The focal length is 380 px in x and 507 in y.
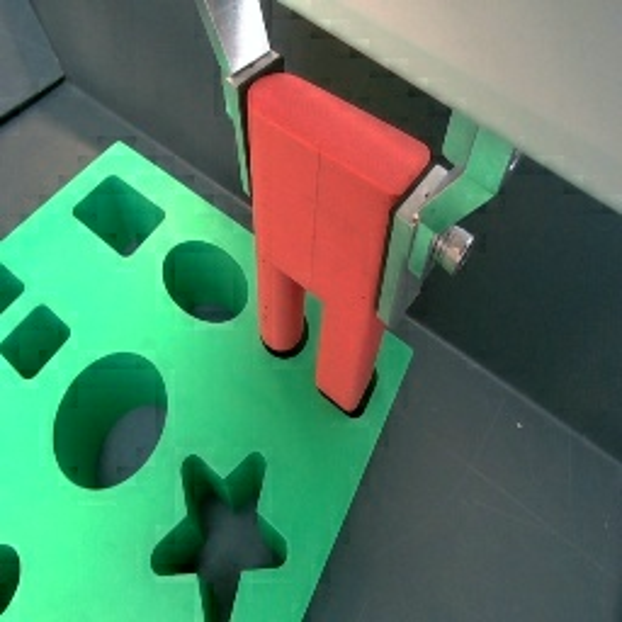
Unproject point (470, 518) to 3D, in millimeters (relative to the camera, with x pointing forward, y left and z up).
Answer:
(219, -97, -91)

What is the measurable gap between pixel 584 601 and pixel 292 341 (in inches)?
7.48

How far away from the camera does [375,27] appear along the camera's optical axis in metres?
0.08

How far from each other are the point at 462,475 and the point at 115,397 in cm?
20.9

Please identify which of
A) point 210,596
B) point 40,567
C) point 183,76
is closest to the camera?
point 40,567

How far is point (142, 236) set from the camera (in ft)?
0.93

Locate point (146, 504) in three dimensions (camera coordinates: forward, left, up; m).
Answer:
(0.166, 0.069, -0.064)

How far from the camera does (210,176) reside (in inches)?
13.04

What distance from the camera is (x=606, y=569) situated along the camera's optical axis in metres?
0.21

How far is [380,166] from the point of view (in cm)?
11.1

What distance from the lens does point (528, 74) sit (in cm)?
6.4

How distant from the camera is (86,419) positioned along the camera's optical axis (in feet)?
0.67

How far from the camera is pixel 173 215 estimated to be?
24.1 centimetres

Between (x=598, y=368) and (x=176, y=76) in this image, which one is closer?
(x=598, y=368)

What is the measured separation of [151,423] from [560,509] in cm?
24.7

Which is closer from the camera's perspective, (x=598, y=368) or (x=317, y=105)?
(x=317, y=105)

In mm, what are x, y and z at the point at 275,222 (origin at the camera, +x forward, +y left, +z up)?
(142, 11, 25)

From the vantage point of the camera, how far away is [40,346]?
0.713 ft

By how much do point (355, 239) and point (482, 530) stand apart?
170 mm

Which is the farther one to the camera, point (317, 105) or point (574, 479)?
point (574, 479)

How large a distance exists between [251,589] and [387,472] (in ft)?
0.34

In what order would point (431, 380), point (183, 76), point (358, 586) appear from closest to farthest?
point (358, 586) → point (431, 380) → point (183, 76)

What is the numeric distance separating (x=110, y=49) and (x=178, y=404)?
26.2 centimetres
